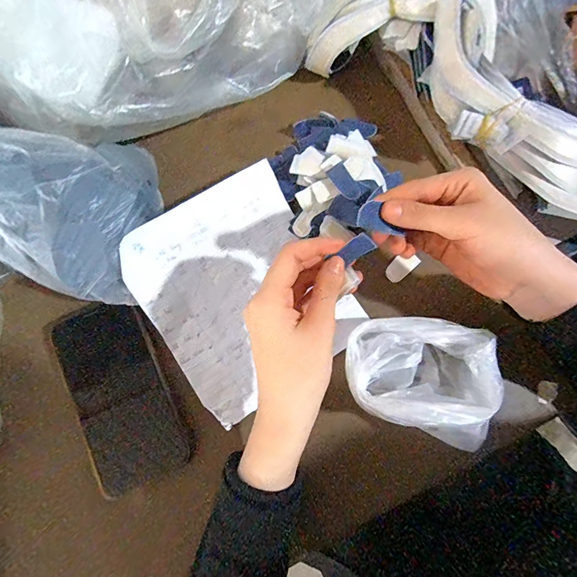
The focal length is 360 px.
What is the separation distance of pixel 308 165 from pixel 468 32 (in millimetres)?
172

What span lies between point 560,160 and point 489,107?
0.079 m

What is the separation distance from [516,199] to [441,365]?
0.183 meters

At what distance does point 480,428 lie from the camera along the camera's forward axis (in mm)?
290

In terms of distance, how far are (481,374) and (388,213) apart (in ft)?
0.489

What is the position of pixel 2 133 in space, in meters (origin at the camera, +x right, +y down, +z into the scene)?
(-0.204, -0.110, 0.257)

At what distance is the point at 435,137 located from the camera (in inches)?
14.69

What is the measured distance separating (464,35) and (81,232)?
359mm

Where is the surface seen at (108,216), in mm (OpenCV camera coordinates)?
(-149, -60, 298)

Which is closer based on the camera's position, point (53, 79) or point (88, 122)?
point (53, 79)

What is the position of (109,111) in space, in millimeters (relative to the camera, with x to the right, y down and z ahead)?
(-144, -141, 288)

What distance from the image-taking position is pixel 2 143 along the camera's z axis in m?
0.254

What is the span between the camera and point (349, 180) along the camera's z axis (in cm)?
34.0

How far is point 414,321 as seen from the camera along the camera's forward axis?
31.5 cm

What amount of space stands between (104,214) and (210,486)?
0.268 m

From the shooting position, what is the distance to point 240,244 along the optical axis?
1.159 ft

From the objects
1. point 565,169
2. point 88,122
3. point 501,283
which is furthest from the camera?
point 565,169

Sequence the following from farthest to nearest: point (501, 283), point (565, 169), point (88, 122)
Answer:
point (565, 169), point (88, 122), point (501, 283)

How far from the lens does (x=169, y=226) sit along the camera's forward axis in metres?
0.330

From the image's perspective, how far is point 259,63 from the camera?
1.186 feet

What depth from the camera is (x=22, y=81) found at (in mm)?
255
